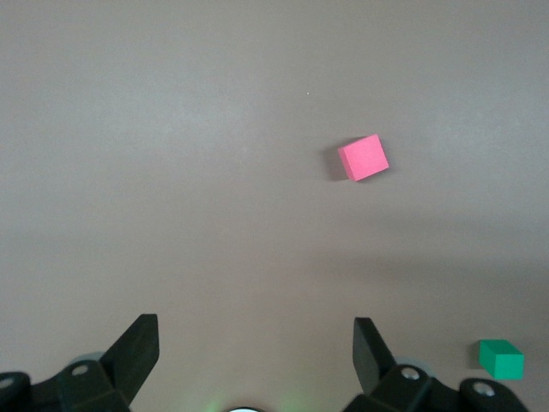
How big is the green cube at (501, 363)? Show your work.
True size ≈ 6.9 cm
Endpoints: (501, 340), (501, 378)
Size in the image = 378 - 340 = 38 px
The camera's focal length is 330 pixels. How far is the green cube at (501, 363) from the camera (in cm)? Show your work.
Distance from the camera = focal length × true size / size in the image = 330 × 6.9 / 38 = 59.9 cm
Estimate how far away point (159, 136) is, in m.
0.610
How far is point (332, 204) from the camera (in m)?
0.616
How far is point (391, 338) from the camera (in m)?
0.649
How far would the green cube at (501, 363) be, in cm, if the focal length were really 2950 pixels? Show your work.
Distance from the camera = focal length × true size / size in the image = 2950 × 6.9 / 38 = 535.7 cm
